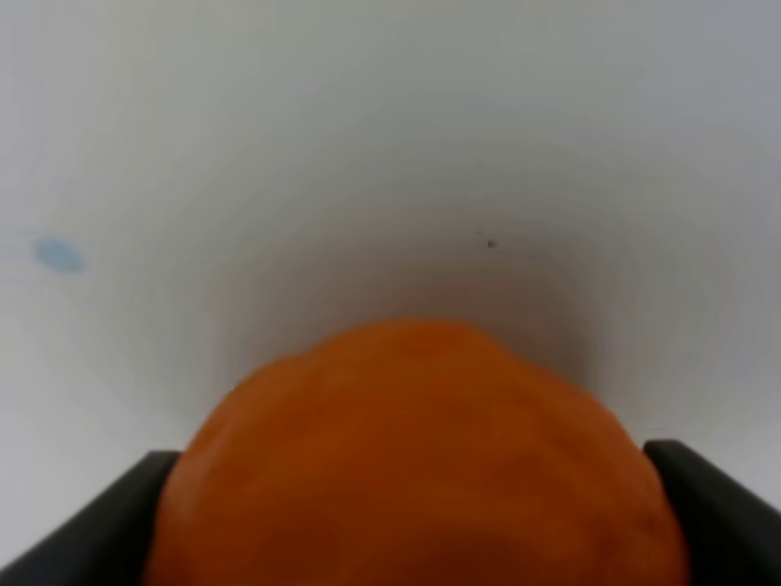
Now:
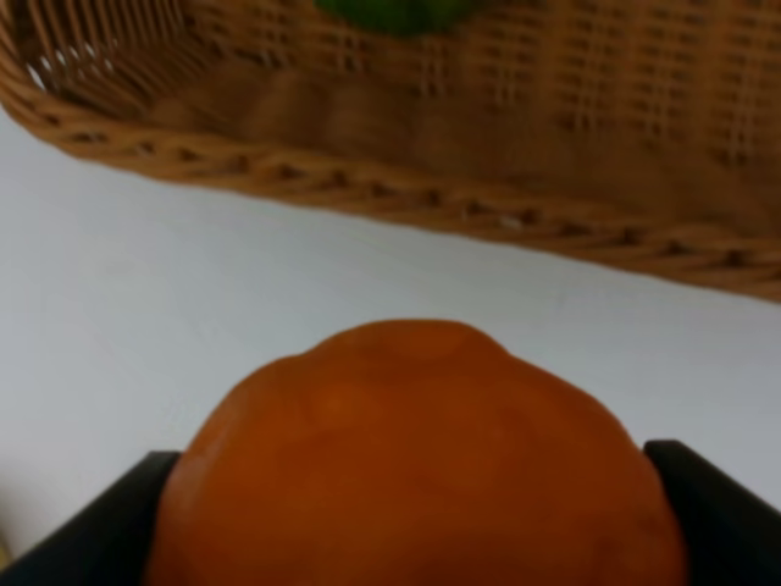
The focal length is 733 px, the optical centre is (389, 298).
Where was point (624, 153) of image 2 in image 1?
out of view
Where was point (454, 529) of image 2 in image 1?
moved
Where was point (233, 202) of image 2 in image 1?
out of view
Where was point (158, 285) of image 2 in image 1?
out of view
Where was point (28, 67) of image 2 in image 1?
out of view
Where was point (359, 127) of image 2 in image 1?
out of view
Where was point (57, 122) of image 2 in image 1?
out of view
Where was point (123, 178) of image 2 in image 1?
out of view
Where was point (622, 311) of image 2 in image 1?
out of view
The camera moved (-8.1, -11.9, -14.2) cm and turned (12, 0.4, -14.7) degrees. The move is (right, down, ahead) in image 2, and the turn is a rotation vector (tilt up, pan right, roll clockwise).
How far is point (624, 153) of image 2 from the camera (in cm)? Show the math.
Match in image 1: out of view, so can't triangulate
Depth ≈ 22.3 cm
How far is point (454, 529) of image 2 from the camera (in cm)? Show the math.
Match in image 1: it moved, so can't triangulate
Depth ≈ 8.2 cm
